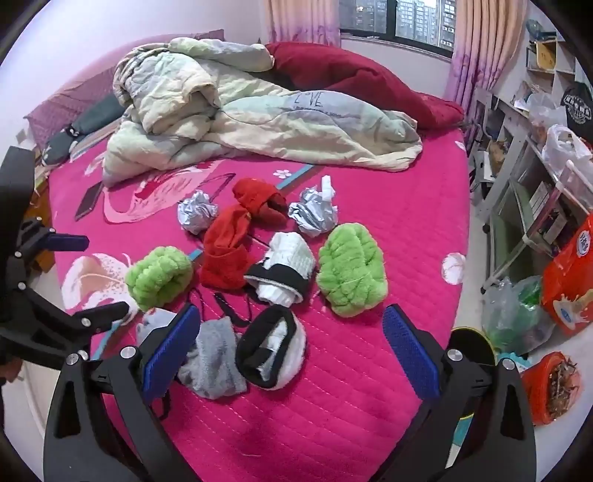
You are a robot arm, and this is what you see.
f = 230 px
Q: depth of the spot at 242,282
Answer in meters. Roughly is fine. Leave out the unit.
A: 0.25
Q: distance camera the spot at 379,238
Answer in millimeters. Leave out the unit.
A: 310
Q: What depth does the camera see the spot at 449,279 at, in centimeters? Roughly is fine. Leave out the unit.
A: 27
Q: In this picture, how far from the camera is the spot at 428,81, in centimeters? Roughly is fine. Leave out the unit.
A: 121
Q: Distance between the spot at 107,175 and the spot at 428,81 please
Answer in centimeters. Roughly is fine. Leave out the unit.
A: 207
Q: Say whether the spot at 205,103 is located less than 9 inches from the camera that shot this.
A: No
